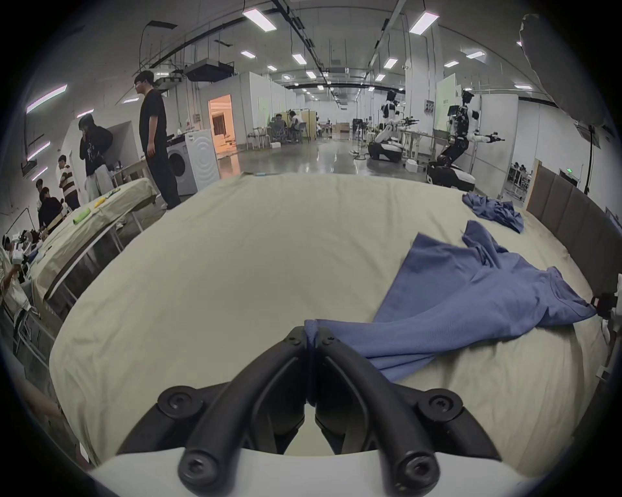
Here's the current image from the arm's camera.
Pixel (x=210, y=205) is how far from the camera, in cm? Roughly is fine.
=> About 57 centimeters.
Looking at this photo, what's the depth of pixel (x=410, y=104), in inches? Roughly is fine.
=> About 152 inches.
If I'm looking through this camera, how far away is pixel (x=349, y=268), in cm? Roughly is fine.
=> About 31 centimeters.
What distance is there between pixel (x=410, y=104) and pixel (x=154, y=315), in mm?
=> About 6664 millimeters.
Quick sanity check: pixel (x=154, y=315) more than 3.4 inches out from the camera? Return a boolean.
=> True
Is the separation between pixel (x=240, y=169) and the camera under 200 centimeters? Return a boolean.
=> False
